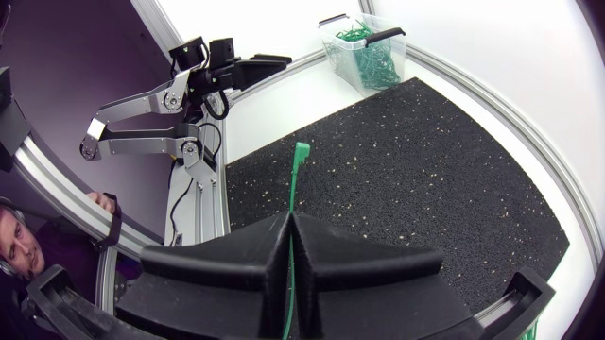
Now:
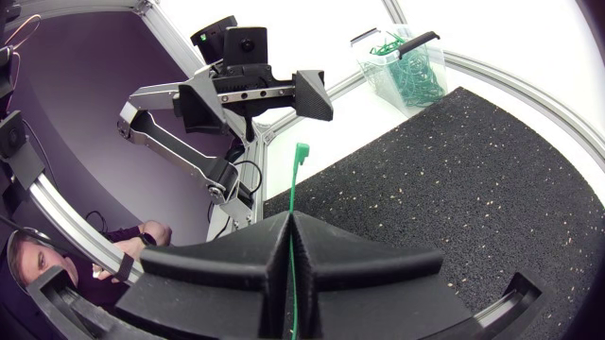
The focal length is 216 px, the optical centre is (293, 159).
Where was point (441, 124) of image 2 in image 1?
[395, 106]
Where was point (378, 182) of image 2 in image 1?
[335, 150]
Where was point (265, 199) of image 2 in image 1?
[226, 162]
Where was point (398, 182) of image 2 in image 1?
[353, 152]
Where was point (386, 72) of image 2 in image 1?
[349, 55]
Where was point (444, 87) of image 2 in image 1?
[401, 75]
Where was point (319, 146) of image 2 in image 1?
[279, 116]
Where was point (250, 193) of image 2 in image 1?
[213, 155]
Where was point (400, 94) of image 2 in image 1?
[359, 77]
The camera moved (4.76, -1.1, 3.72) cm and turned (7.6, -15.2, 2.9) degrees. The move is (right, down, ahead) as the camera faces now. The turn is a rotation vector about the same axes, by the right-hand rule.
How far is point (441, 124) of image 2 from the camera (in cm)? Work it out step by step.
In image 1: (395, 106)
Lens distortion: too large to triangulate
Depth by eye ≈ 36.4 cm
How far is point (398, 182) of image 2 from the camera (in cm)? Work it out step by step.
In image 1: (353, 152)
Lens distortion: too large to triangulate
Depth by eye ≈ 34.4 cm
